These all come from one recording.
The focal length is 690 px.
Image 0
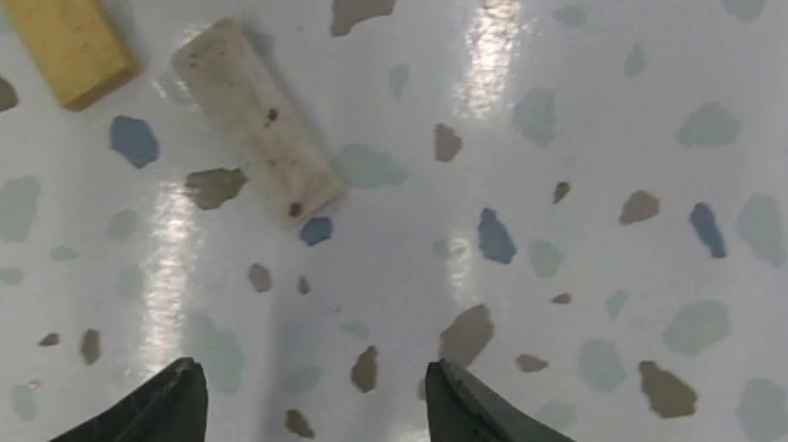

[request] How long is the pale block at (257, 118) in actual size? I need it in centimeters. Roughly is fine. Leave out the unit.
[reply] 6
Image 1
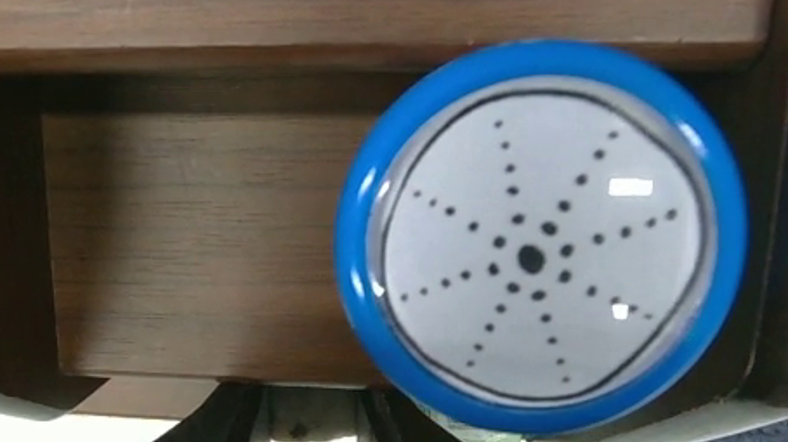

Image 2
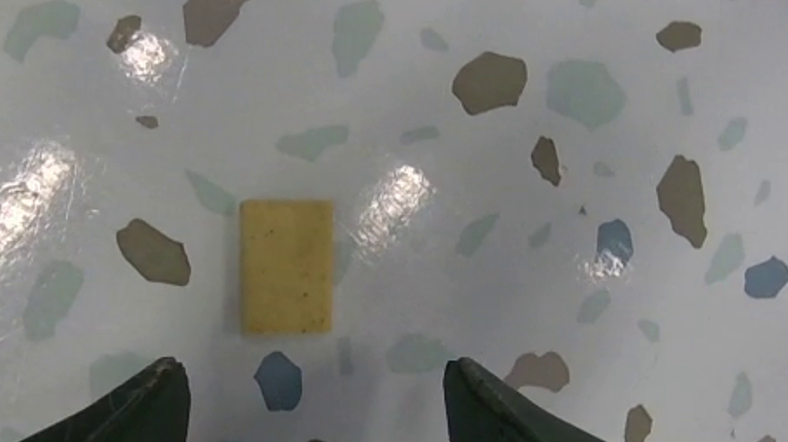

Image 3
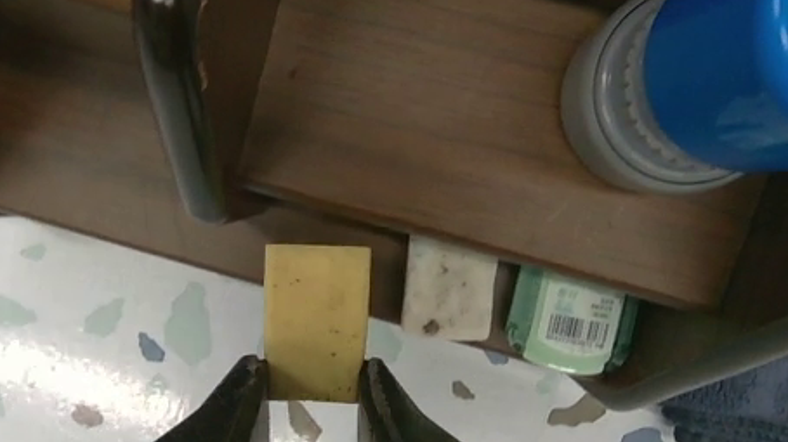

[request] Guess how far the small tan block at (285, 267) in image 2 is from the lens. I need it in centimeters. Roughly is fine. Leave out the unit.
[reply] 16
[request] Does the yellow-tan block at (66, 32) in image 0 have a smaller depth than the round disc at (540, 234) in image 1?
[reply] No.
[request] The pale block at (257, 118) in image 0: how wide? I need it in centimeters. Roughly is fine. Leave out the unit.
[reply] 2
